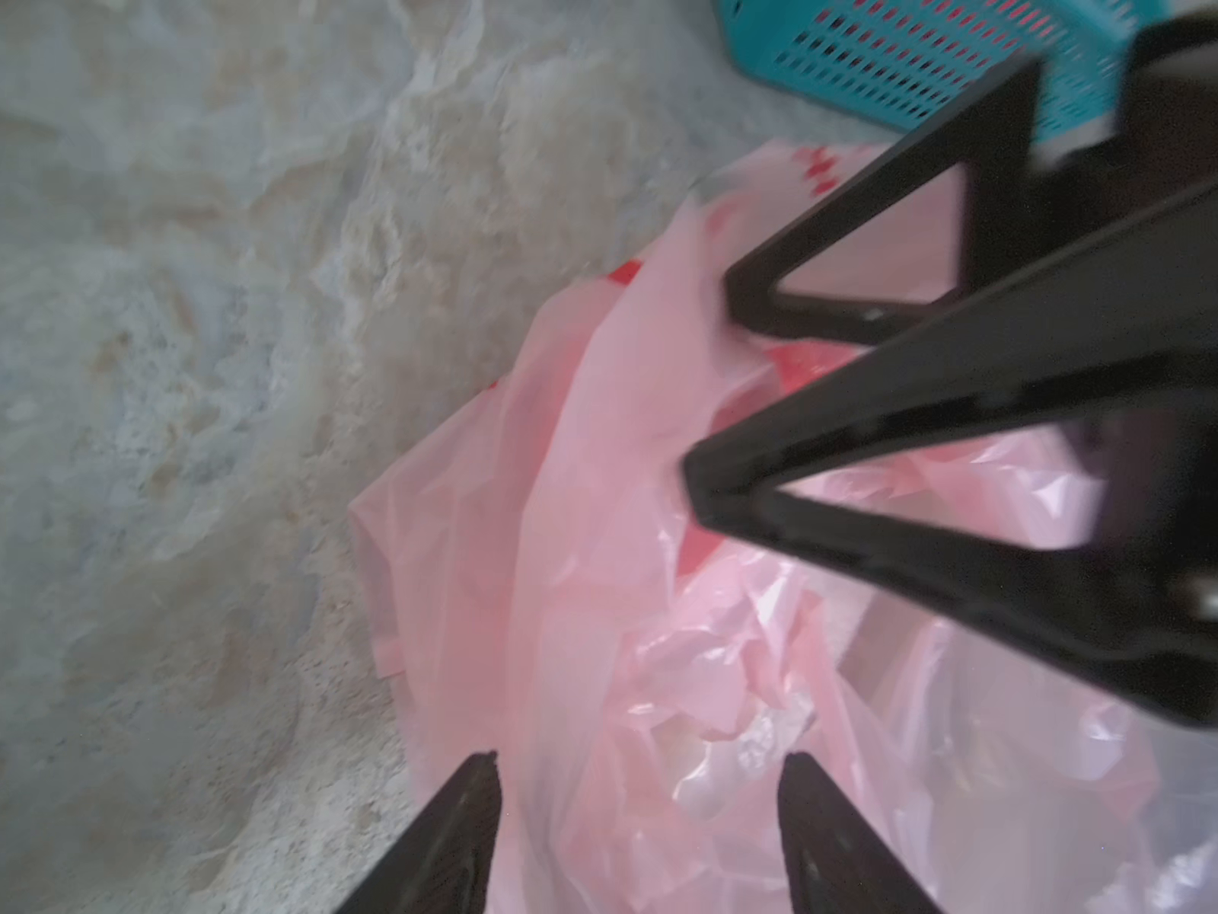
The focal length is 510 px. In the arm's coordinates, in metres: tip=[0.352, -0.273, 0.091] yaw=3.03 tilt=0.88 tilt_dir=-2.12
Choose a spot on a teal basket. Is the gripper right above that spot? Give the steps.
Teal basket: pixel (884, 59)
Going straight down, the gripper lands at: (537, 717)
Error right in the image ≈ 0.156 m
Error up in the image ≈ 0.299 m
Image right, in the arm's axes = (cos(yaw), sin(yaw)) = (cos(3.03), sin(3.03)) = (-0.994, 0.111)
Image up, in the arm's axes = (-sin(yaw), cos(yaw)) = (-0.111, -0.994)
Move = error right · image right + error up · image up = 0.156 · (-0.994, 0.111) + 0.299 · (-0.111, -0.994) = (-0.188, -0.280) m
Target = tip + move = (0.352, -0.273) + (-0.188, -0.280) = (0.164, -0.553) m
Length of the move = √((-0.188)² + (-0.280)²) = 0.337 m
Lined up (within 0.02 m)? 0.337 ≥ 0.02, so no
